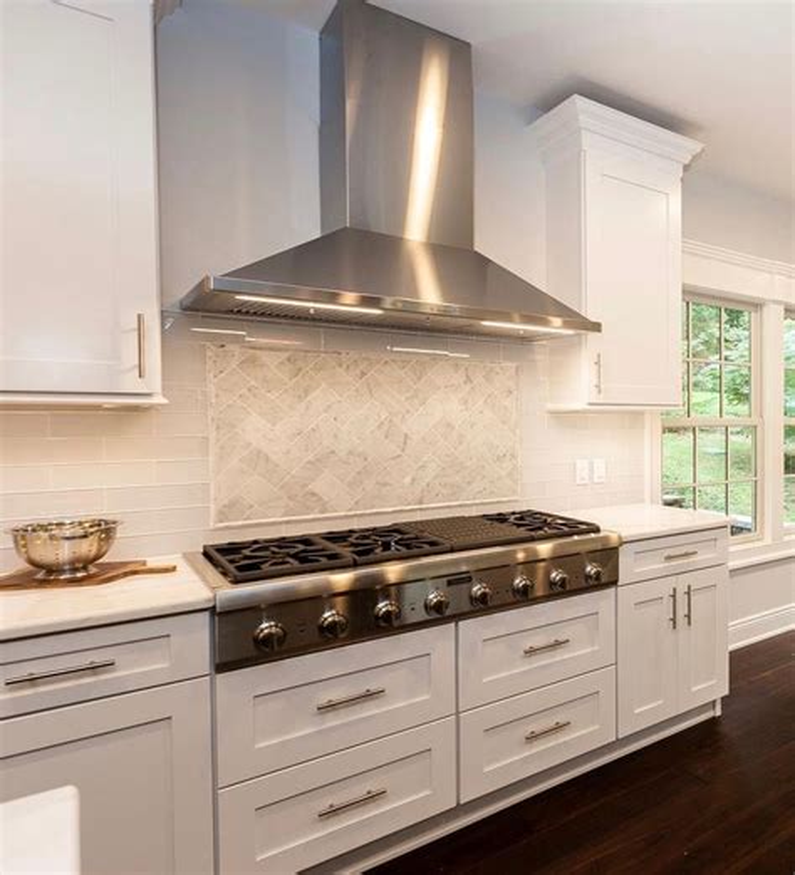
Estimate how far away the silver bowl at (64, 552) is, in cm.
157.7
